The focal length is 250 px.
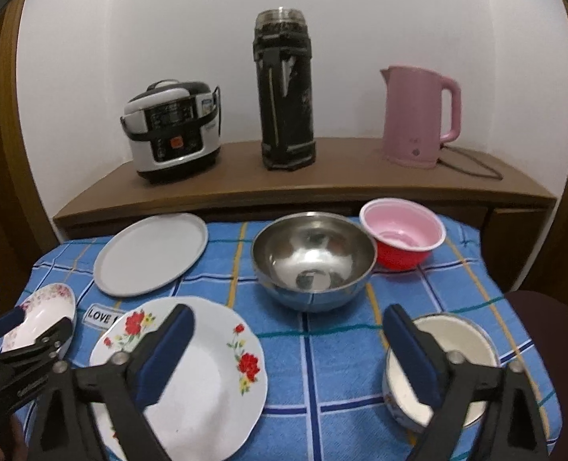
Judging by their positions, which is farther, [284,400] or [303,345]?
[303,345]

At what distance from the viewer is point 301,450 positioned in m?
0.127

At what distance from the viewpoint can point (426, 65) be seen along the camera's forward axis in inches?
22.41

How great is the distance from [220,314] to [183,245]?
0.582ft

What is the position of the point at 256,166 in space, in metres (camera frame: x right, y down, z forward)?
(-0.057, -0.135, 0.502)

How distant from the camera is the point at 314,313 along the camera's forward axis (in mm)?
244

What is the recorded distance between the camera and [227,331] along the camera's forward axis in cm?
20.6

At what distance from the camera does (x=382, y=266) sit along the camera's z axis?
294 mm

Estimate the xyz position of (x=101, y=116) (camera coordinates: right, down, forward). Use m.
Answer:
(-0.604, -0.385, 0.577)

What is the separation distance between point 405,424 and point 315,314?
147 mm

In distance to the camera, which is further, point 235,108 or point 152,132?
point 235,108

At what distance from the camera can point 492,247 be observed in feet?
1.488

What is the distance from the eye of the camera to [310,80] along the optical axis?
41.0cm

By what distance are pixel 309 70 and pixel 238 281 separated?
0.402 m

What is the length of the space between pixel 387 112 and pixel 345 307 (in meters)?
0.458

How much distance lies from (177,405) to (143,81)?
34.24 inches

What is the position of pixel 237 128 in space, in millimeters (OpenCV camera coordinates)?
(-147, -325, 716)

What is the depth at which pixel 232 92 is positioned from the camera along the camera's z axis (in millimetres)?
652

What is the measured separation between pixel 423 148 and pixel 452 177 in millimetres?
91

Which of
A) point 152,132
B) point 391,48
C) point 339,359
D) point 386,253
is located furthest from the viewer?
point 391,48

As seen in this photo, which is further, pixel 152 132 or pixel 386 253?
pixel 152 132

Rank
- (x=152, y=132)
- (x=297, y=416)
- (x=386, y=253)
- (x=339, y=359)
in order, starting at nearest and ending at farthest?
(x=297, y=416), (x=339, y=359), (x=386, y=253), (x=152, y=132)

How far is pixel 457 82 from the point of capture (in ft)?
1.899
